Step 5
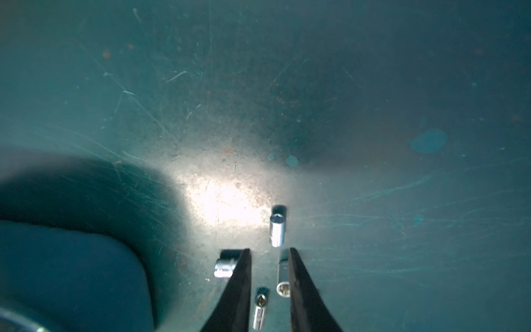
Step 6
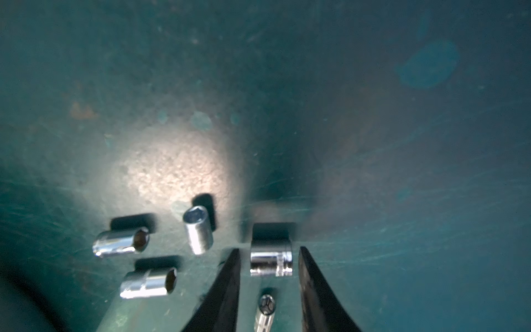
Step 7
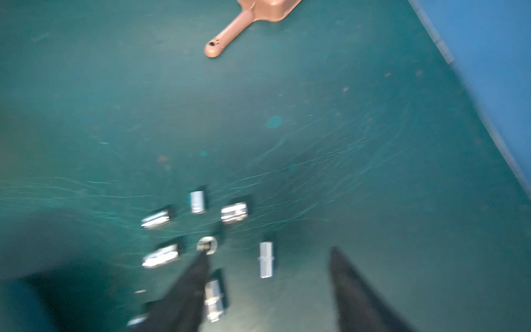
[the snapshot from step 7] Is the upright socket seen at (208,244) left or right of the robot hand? To reach the upright socket seen at (208,244), the hand has to go left.
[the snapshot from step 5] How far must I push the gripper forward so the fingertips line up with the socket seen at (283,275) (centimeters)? Only counting the approach direction, the socket seen at (283,275) is forward of the fingertip plane by 2.9 cm.
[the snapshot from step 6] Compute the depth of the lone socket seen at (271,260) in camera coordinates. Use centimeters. The distance between the lens and the lone socket seen at (271,260) is 9.0 cm.
